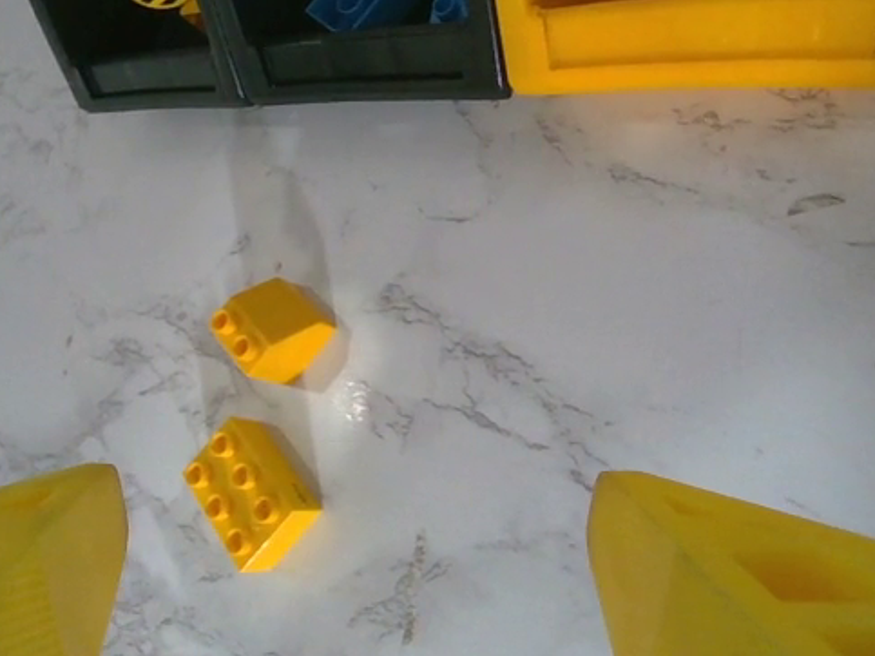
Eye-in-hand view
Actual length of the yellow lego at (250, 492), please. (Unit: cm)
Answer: Along its longest axis, the yellow lego at (250, 492) measures 5.1 cm.
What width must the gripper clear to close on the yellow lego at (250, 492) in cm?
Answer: Side to side, the width of the yellow lego at (250, 492) is about 3.5 cm.
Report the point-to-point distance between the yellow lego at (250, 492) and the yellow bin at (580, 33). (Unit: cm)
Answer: The vector from the yellow lego at (250, 492) to the yellow bin at (580, 33) has a length of 19.7 cm.
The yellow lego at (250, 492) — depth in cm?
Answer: Along the camera's viewing axis, the yellow lego at (250, 492) is 26.2 cm out.
